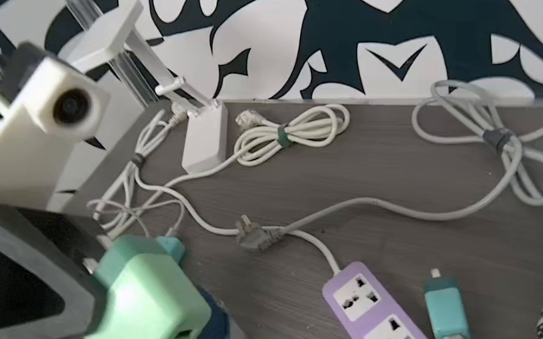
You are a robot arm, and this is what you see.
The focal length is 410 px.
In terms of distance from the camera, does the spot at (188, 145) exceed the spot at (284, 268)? yes
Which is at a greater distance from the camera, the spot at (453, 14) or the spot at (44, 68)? the spot at (453, 14)
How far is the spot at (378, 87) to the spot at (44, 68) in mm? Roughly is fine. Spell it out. five hundred six millimetres
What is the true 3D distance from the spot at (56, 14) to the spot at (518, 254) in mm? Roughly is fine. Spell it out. eight hundred thirty-two millimetres
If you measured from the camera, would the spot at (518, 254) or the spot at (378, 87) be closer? the spot at (518, 254)
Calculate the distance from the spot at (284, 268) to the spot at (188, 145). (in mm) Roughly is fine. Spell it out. three hundred four millimetres
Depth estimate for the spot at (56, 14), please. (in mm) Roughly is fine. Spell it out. seven hundred eighty-nine millimetres
